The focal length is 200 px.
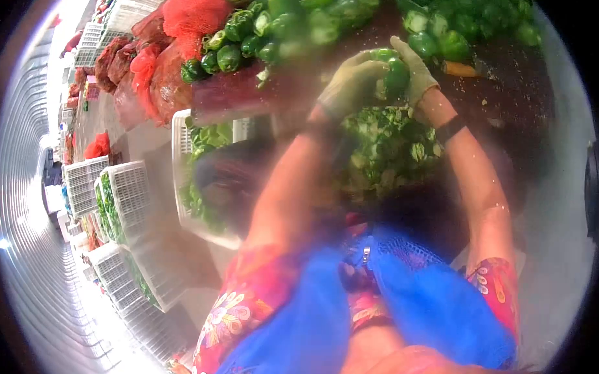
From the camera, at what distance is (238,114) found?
1.575 feet

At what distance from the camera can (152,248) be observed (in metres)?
0.96

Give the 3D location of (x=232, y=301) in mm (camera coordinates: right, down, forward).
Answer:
(-71, 121, 177)

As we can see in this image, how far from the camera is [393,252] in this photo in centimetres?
24.9

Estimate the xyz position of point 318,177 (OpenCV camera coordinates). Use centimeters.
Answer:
(2.7, -1.3, 27.8)

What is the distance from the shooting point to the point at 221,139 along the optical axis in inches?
25.52

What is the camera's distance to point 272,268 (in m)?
0.22

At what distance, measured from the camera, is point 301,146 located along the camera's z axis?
304 mm

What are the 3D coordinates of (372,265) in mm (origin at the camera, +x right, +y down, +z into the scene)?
(92, 98, 222)

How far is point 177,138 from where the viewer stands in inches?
27.11

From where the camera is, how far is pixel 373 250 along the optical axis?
0.26 metres

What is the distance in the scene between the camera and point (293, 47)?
1.236 ft
